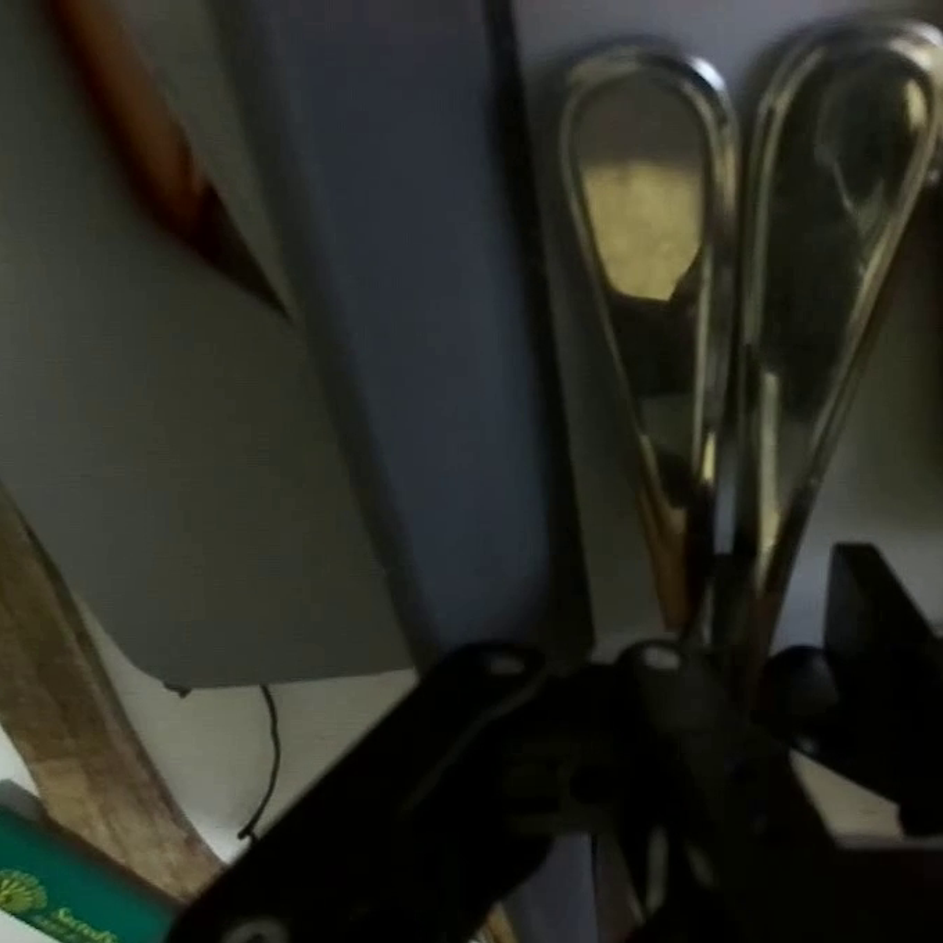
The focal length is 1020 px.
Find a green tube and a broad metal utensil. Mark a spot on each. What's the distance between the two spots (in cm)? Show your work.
Green tube: pixel (14, 861), depth: about 22.1 cm
Broad metal utensil: pixel (649, 133), depth: about 12.5 cm
Offset in the image plane: about 18.1 cm
Depth offset = 22.1 - 12.5 = 9.6 cm
Straight-line distance = sqrt(offset in the image plane^2 + depth offset^2) = sqrt(18.1^2 + 9.6^2) = 20.5 cm
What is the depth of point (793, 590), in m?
0.193
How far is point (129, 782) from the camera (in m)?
0.225
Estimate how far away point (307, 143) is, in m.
0.091
